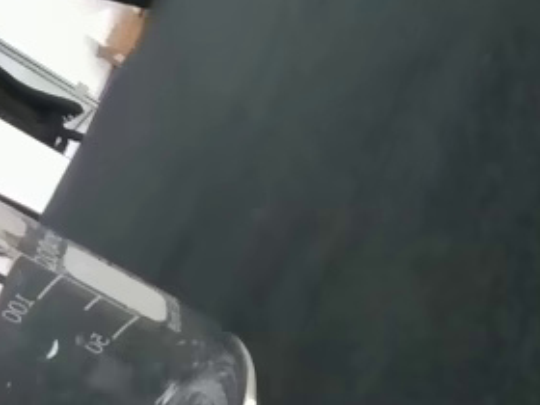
**Looking at this photo, is the point at column 446, row 232 farther from the camera than the point at column 471, row 357?**
yes

**How much more remote from the camera is the point at column 274, row 186 than the point at column 41, row 276, in cm?**
7.8cm

**how far away is the point at column 8, row 68 from the camera in this shot
(in cm)**
432.2cm

**What's the depth of the point at column 388, row 351 in this frame, in cm?**
17.6cm

